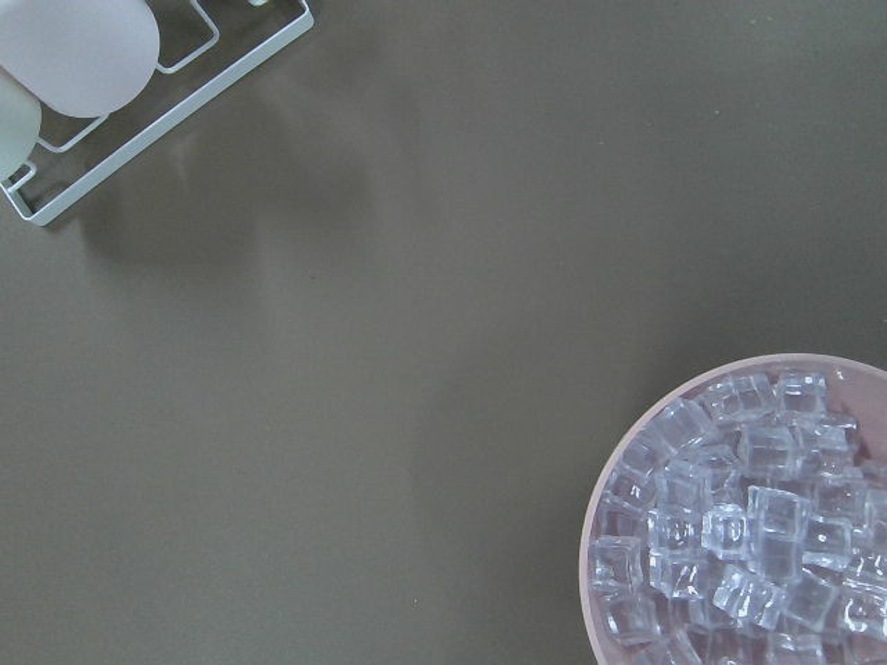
[request] Jaw opening for the ice located at column 811, row 596 (centimetres)?
[reply] 2 cm
